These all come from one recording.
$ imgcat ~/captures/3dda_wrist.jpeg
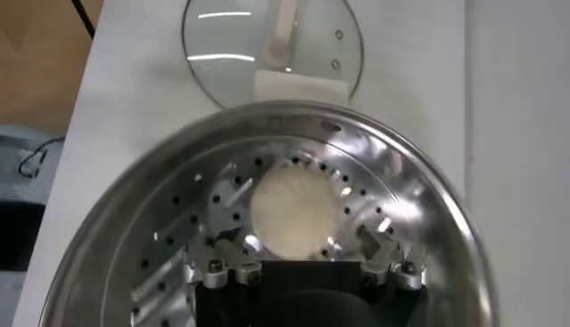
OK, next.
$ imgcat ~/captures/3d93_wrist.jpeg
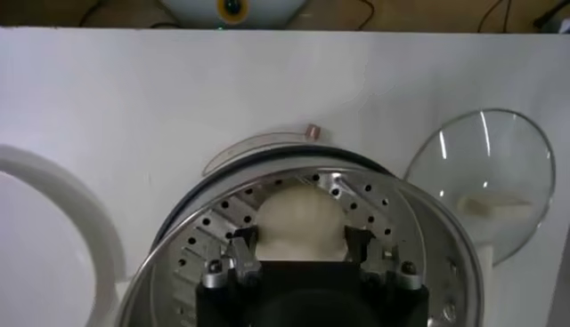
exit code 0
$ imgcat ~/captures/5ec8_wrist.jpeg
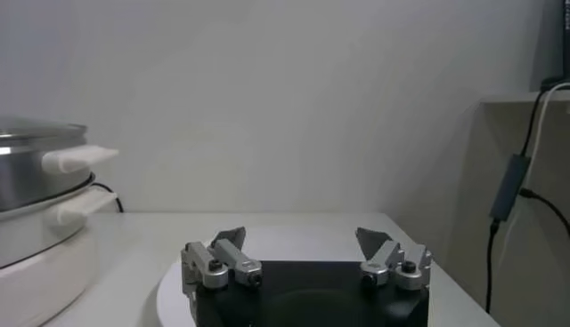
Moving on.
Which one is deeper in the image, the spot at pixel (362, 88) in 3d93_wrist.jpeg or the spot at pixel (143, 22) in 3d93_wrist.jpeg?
the spot at pixel (143, 22) in 3d93_wrist.jpeg

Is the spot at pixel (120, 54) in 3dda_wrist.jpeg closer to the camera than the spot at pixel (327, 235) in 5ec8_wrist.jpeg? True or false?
true

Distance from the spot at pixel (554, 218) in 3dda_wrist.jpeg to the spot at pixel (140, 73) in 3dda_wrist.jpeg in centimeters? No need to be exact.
about 71 centimetres

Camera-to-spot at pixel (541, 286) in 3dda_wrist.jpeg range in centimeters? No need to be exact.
about 48 centimetres

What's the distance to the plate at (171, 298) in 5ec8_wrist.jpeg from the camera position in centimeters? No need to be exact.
about 36 centimetres

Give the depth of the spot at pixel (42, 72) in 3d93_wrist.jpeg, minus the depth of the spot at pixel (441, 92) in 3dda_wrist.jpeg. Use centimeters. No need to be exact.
-17 centimetres

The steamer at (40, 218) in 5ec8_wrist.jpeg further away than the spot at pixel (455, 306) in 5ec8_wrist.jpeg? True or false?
false

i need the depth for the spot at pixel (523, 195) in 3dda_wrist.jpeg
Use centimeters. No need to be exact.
about 50 centimetres

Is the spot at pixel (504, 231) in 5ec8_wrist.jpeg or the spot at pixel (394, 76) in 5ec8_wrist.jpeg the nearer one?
the spot at pixel (504, 231) in 5ec8_wrist.jpeg

